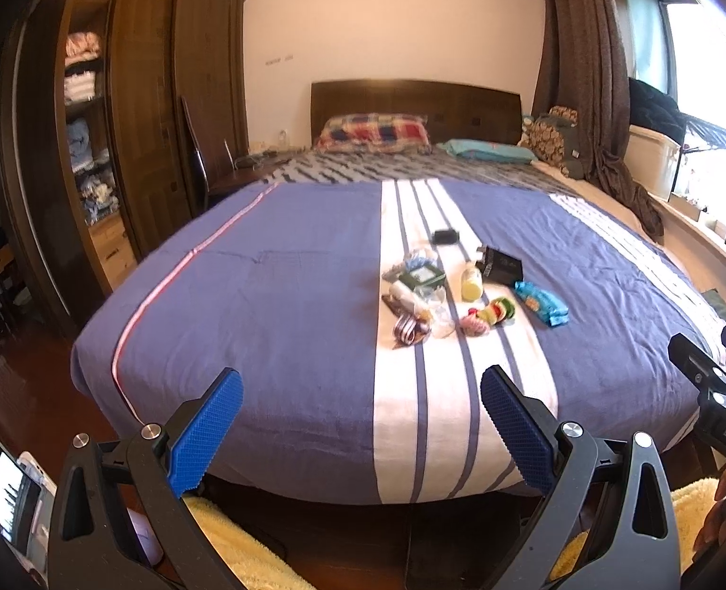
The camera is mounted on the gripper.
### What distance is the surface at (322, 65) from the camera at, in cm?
156.9 centimetres.

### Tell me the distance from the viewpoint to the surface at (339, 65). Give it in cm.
156.3 centimetres.

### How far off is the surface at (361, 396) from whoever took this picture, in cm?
28.2 centimetres.

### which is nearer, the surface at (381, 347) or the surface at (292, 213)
The surface at (381, 347).

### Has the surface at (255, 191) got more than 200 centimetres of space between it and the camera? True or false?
False.

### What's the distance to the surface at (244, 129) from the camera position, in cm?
185.3 centimetres.

